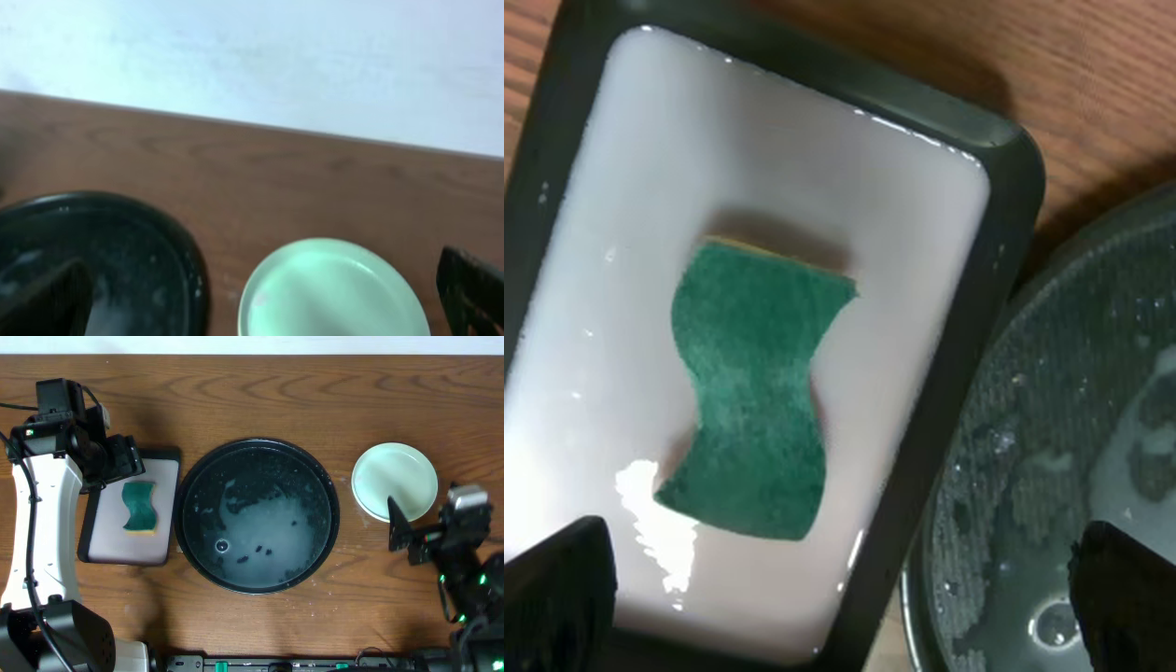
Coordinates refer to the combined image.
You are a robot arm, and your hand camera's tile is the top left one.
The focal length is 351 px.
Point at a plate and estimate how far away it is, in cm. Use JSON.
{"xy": [327, 291], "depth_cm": 38.8}
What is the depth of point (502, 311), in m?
0.07
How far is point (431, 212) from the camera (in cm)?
49.8
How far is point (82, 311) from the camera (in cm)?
9.1
